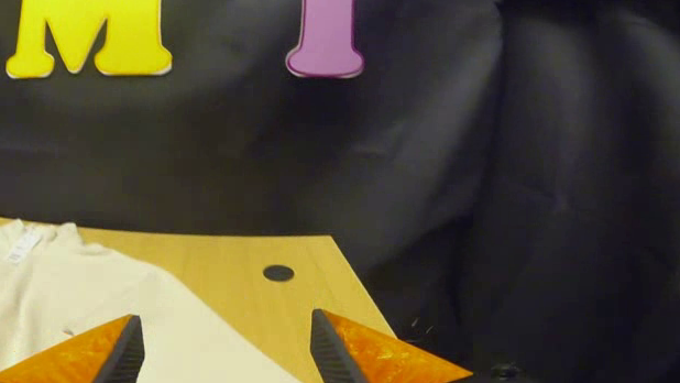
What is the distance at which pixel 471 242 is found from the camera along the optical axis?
0.822 metres

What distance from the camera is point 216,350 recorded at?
383mm

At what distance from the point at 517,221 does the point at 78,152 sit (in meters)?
0.930

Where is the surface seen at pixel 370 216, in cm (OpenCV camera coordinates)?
(7.2, 6.5, 81.9)

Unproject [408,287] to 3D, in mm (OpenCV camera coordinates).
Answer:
(198, 289, 914)

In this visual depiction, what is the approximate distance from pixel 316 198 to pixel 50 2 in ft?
2.420

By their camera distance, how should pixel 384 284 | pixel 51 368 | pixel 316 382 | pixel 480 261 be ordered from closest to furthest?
pixel 51 368 < pixel 316 382 < pixel 480 261 < pixel 384 284

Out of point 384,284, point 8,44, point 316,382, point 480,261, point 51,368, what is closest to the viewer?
point 51,368

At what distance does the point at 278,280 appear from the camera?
1.890 ft

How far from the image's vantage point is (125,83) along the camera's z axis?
539mm

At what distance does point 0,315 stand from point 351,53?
0.789 m

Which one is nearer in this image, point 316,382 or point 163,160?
point 316,382

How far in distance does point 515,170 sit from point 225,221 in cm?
64.9

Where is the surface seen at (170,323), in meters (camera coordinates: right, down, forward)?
(-0.213, 0.210, 0.409)

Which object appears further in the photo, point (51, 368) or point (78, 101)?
point (78, 101)

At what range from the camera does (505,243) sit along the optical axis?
723 millimetres

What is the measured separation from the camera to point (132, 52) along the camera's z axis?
0.520 meters

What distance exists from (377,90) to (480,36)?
32.3 centimetres

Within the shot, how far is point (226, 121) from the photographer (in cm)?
63.6

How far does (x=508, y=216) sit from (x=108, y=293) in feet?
2.556

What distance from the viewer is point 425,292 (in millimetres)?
935

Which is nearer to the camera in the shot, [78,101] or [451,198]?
[78,101]

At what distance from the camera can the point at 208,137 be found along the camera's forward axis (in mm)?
636
